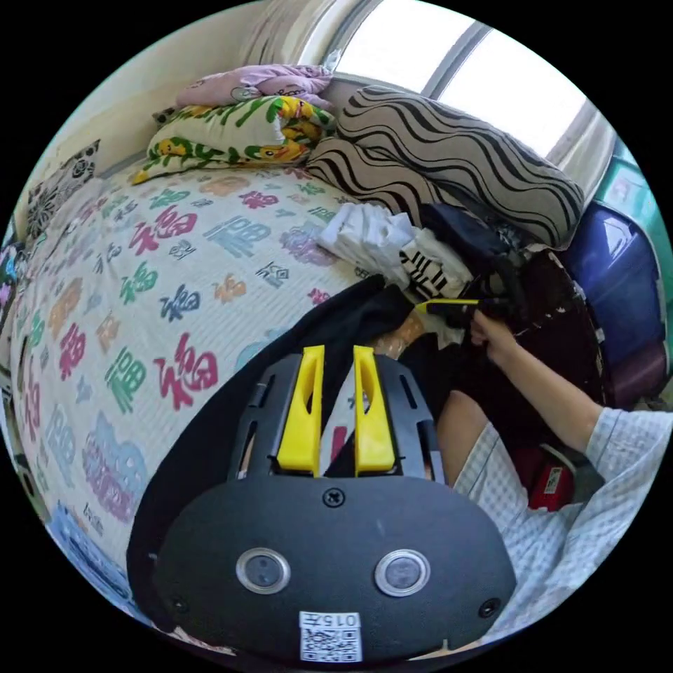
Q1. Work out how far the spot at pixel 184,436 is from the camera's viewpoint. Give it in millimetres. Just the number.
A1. 256

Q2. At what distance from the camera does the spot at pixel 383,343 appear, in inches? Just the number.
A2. 18.3

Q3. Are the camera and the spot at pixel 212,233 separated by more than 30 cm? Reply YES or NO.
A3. YES

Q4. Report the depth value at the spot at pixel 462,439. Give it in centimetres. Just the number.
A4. 37.9

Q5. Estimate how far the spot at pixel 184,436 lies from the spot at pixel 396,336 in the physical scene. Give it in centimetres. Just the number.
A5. 50.8

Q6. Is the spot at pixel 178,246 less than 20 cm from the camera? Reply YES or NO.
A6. NO

